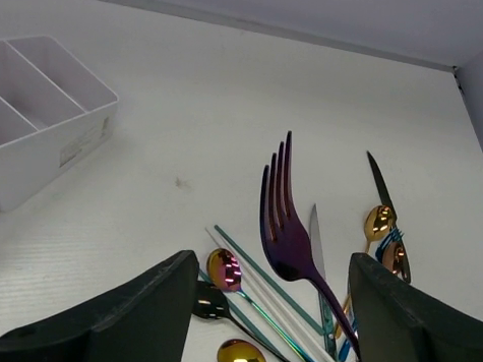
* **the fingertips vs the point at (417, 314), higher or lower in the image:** Higher
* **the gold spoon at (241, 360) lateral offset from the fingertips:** Left: 0.044 m
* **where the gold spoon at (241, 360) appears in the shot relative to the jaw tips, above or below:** Below
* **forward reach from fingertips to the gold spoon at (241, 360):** 0.064 m
